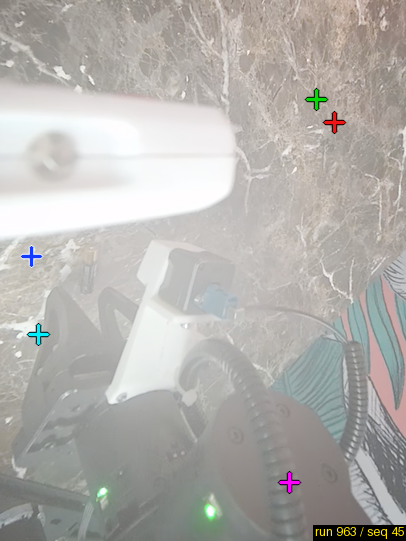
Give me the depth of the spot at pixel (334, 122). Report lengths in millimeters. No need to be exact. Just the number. 398
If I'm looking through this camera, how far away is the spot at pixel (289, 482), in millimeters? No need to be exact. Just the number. 160
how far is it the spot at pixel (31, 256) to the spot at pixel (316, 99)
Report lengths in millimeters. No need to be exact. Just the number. 280
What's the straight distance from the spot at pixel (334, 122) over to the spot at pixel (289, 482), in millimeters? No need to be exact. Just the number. 348
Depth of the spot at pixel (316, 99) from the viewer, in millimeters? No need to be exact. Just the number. 362
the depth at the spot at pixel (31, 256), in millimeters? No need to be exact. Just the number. 306
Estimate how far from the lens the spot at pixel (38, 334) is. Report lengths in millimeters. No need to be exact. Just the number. 355
